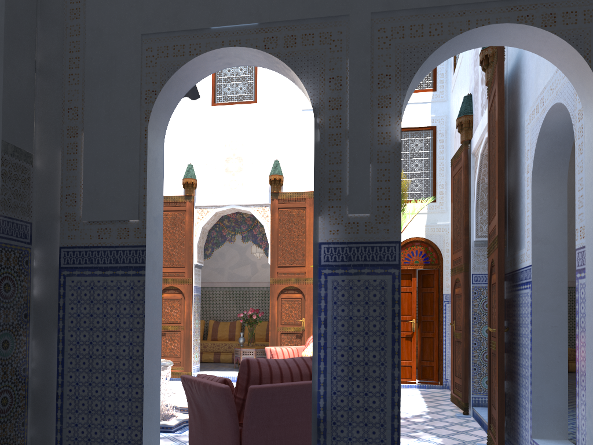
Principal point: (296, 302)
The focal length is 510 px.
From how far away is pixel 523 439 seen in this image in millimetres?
2875

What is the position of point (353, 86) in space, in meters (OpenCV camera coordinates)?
(0.22, -0.84, 1.96)

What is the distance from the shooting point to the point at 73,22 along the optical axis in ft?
7.19

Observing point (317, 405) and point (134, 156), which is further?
point (134, 156)

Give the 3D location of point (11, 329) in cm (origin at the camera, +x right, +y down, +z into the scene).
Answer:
(-117, 11, 208)

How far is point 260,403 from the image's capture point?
2618 mm

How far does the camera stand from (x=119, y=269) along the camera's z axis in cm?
212

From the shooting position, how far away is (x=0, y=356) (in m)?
2.03

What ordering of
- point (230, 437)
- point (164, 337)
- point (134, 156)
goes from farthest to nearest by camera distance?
1. point (164, 337)
2. point (230, 437)
3. point (134, 156)

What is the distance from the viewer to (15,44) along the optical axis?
210cm

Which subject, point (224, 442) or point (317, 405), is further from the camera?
point (224, 442)

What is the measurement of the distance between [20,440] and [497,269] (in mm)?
2640

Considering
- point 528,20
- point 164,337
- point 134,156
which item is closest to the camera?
point 528,20

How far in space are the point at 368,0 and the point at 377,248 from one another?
0.96 metres

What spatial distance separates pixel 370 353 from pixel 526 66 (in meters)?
2.08

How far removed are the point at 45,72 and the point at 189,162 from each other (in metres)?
4.88

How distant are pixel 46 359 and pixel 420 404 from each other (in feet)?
12.8

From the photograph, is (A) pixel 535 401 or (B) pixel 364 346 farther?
(A) pixel 535 401

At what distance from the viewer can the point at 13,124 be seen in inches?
82.3

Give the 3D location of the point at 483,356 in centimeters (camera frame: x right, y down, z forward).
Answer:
(168, 49, 457)

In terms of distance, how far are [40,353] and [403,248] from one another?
5047 millimetres

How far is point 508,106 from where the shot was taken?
3298 mm

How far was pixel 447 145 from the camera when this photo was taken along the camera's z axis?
21.0 feet
